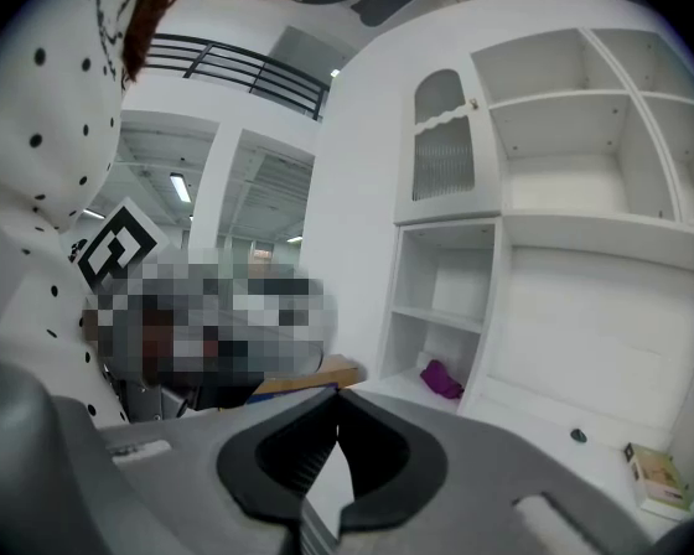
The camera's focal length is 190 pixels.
Question: What's the camera's distance to the spot at pixel (360, 366) (millimeters)? Number only.
Answer: 946

Question: i need the depth for the spot at pixel (294, 152)
Give it in millimeters. Number only.
Answer: 1811

Question: Which is farther out, the spot at pixel (384, 361) or the spot at pixel (192, 197)?
Answer: spot at pixel (192, 197)

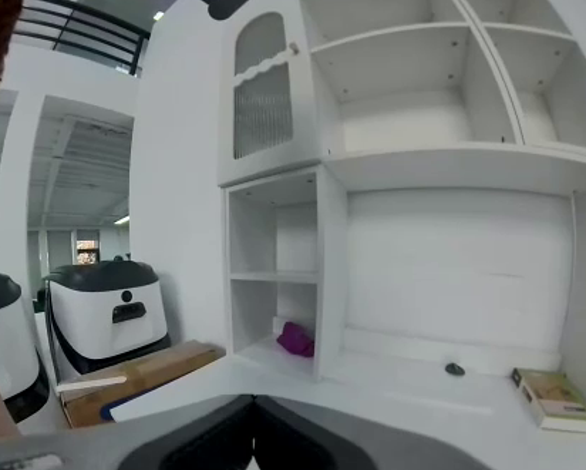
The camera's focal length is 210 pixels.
Question: What's the camera's distance to the spot at pixel (101, 314) (millimeters)? Number only.
Answer: 619

Question: i need the depth for the spot at pixel (288, 185)
Give it in millimeters. Number only.
Answer: 565

Question: Which is farther out, the spot at pixel (206, 314) or the spot at pixel (96, 128)?
Answer: spot at pixel (96, 128)

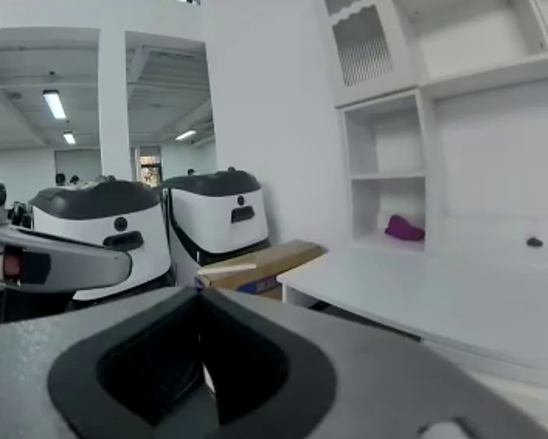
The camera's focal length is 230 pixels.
Question: What's the camera's distance to the spot at pixel (177, 28) (millimeters)? Number only.
Answer: 1571

Question: i need the depth for the spot at pixel (2, 79)
Give it in millimeters. Number only.
Answer: 1339

Question: Which is farther out, the spot at pixel (124, 303) or the spot at pixel (185, 42)?
Answer: spot at pixel (185, 42)

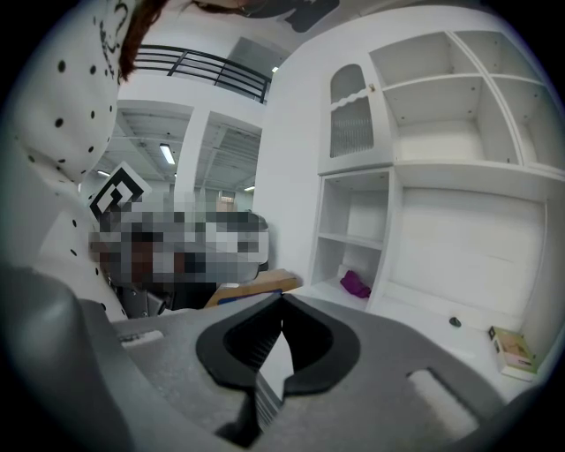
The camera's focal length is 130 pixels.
Question: What's the camera's distance to the spot at pixel (372, 304) (millimeters)? Number only.
Answer: 350

Question: i need the depth for the spot at pixel (343, 221)
Give it in millimeters. Number only.
Answer: 654

Question: Which is farther out, the spot at pixel (209, 130) or the spot at pixel (253, 288)?
Answer: spot at pixel (209, 130)

